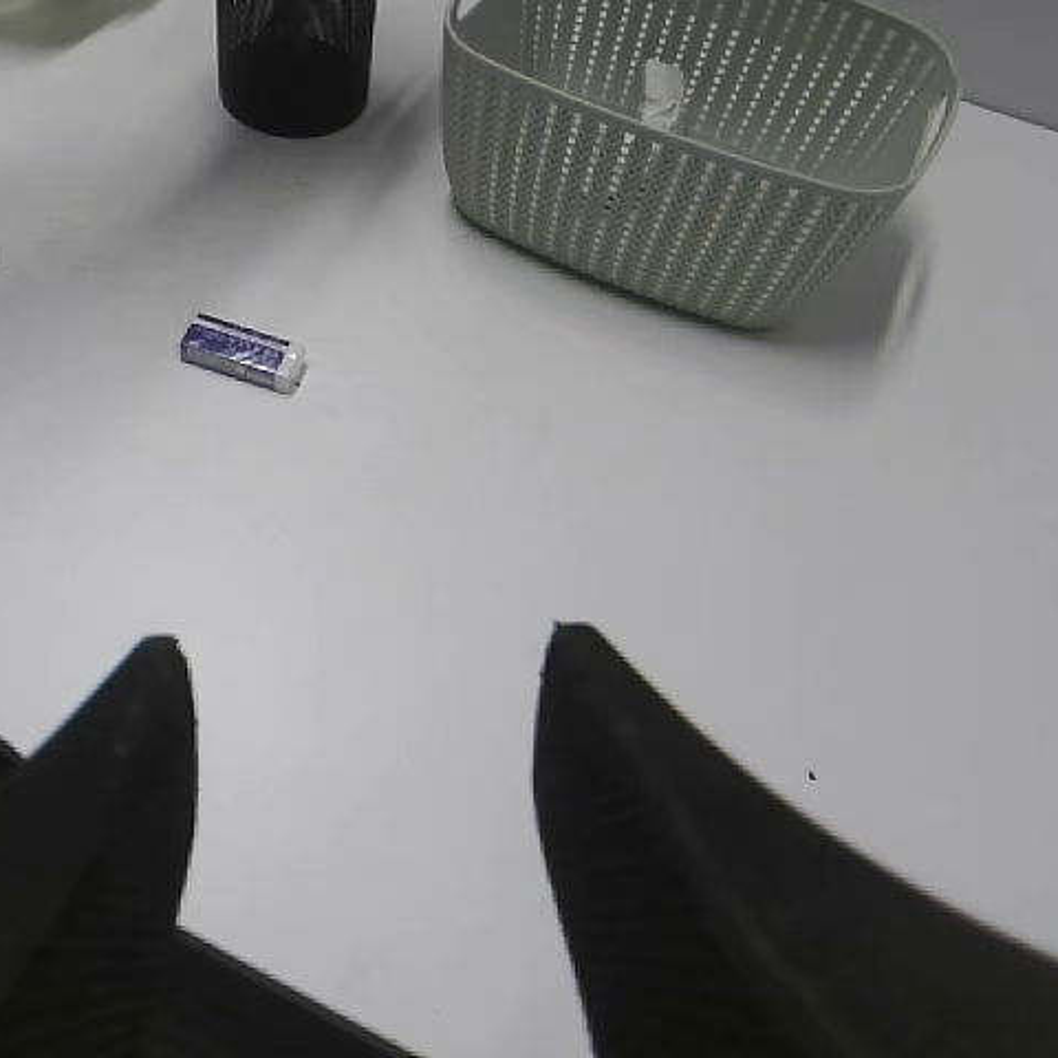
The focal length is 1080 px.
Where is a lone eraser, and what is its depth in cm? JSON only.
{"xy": [243, 351], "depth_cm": 43.4}
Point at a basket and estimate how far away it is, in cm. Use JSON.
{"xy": [688, 155], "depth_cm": 41.2}
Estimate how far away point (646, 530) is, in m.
0.41
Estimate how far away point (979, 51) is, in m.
0.60
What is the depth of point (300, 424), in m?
0.42
